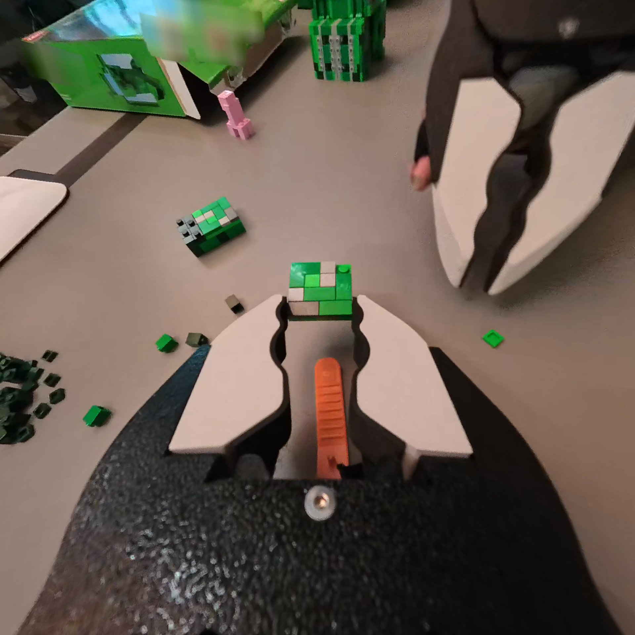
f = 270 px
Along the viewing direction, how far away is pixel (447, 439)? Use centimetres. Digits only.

6.5

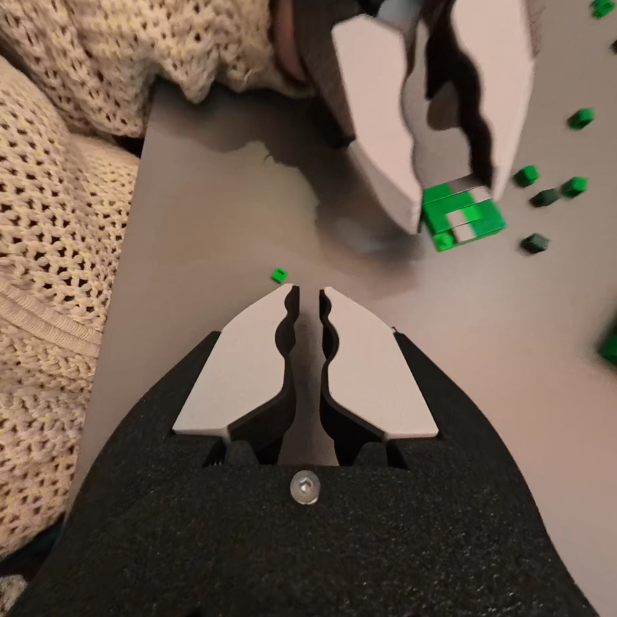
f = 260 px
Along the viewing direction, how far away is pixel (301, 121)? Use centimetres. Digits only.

19.6

